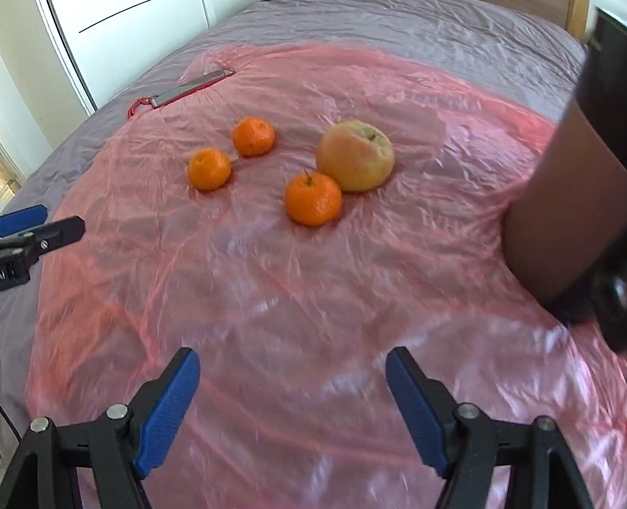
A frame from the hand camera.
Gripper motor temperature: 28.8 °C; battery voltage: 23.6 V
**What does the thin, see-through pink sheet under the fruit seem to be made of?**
It seems to be made of thin plastic film.

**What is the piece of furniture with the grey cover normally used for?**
Sleeping on

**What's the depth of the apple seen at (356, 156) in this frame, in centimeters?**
24.5 centimeters.

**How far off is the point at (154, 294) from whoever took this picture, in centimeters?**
20.6 centimeters.

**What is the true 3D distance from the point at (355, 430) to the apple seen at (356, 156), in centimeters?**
20.9 centimeters.

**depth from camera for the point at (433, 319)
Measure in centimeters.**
18.5 centimeters.

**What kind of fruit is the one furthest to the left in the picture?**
A small orange or mandarin

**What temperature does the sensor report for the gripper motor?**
28.8 °C

